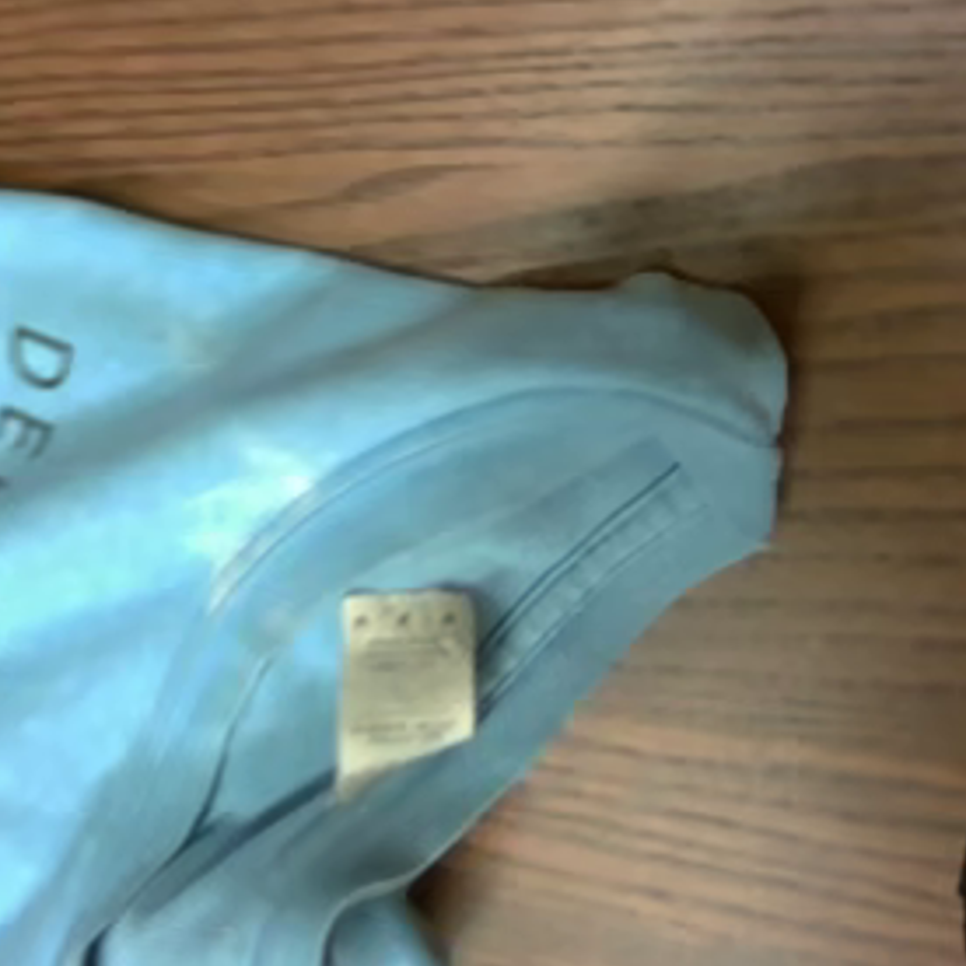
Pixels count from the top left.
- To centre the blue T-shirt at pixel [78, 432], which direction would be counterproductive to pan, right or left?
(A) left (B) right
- B
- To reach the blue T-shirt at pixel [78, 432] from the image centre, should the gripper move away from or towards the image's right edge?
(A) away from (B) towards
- A
